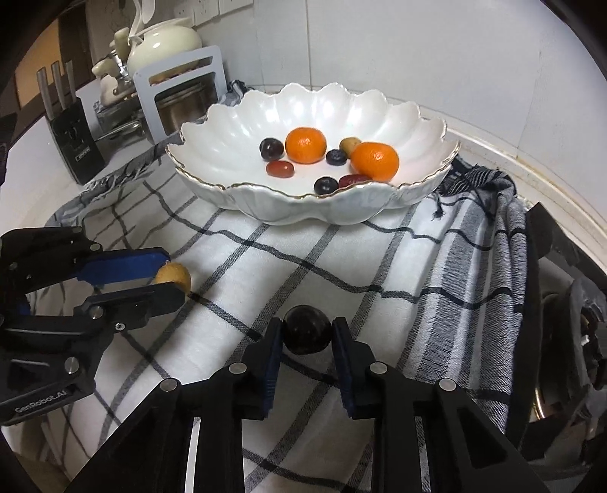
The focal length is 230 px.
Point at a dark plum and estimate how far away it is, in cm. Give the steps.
Location: (306, 329)
Opposite edges: (303, 304), (310, 353)
Apparent span = √((310 - 303)² + (353 - 304)²) = 49 px
Physical span ≈ 2.5 cm
Distance = focal length · physical span / apparent span = 230 · 2.5 / 49 = 11.7 cm
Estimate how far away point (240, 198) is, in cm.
12.9
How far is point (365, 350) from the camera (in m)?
0.091
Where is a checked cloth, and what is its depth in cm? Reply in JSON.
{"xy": [304, 258], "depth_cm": 17.3}
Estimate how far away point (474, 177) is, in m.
0.192
